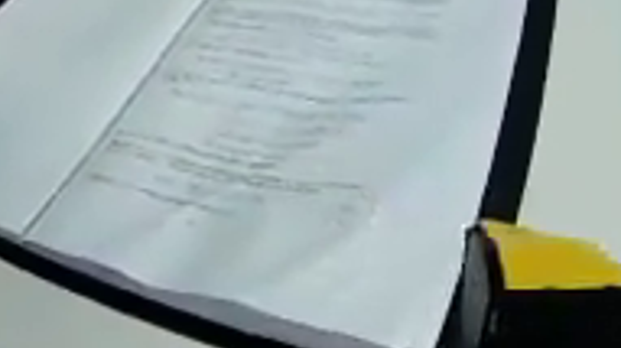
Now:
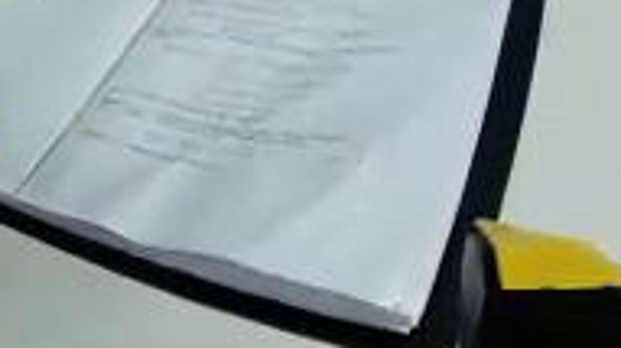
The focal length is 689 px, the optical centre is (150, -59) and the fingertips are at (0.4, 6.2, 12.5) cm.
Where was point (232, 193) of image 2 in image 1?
[243, 239]
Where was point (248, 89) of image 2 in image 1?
[259, 135]
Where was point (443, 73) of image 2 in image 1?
[452, 123]
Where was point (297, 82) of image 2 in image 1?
[308, 129]
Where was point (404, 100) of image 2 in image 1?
[415, 149]
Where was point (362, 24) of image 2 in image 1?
[375, 73]
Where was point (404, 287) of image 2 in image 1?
[414, 332]
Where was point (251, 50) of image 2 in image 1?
[262, 96]
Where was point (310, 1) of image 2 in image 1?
[321, 48]
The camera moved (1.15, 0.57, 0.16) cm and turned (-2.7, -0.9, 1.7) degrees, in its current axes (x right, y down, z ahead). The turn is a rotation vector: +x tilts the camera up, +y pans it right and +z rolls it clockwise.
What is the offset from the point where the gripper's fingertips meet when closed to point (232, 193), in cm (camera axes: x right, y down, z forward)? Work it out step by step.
In image 1: (243, 239)
Lens distortion: too large to triangulate
Depth by eye ≈ 25.3 cm
Right of the camera ≈ 3.2 cm
Down from the camera ≈ 9.8 cm
From the fingertips = (right, down, depth) - fingertips = (3.2, 9.8, 25.3) - (0.4, 6.2, 12.5) = (2.8, 3.6, 12.8) cm
Between the fingers? no
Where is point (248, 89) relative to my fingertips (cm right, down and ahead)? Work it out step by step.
In image 1: (259, 135)
Lens distortion: small
With the camera's turn undone = (259, 135) rotated by (2.7, 0.9, -1.7) degrees = (274, 97)
Disparity in x = 274 - 248 = 26 px
Pixels from centre = 274 - 150 = 124 px
Depth = (focal length · move right - pixels from centre · move ahead) / disparity = (689 · 1.15 - 124 · 0.16) / 26 = (792.35 - 19.84) / 26 = 772.51 / 26 = 29.7 cm
Right of the camera = (x - centre x) · depth / focal length = (248 - 150) · 29.7 / 689 = 4.2 cm
Down from the camera = (y - centre y) · depth / focal length = (89 - (-59)) · 29.7 / 689 = 6.4 cm
From the fingertips = (right, down, depth) - fingertips = (4.2, 6.4, 29.7) - (0.4, 6.2, 12.5) = (3.8, 0.2, 17.2) cm
Between the fingers? no
